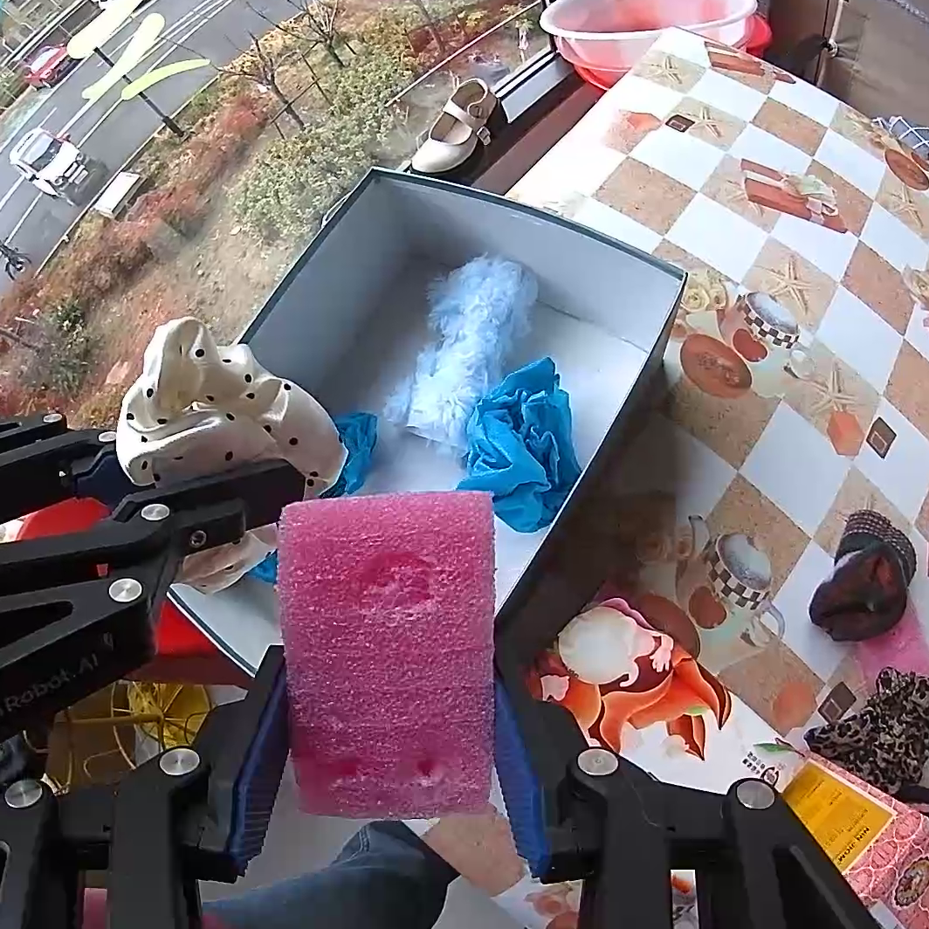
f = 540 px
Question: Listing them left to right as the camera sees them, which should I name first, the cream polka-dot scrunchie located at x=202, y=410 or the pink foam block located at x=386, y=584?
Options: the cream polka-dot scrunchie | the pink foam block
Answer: the cream polka-dot scrunchie

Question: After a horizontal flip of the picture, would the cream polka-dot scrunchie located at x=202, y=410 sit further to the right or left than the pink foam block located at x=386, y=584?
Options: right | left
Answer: right

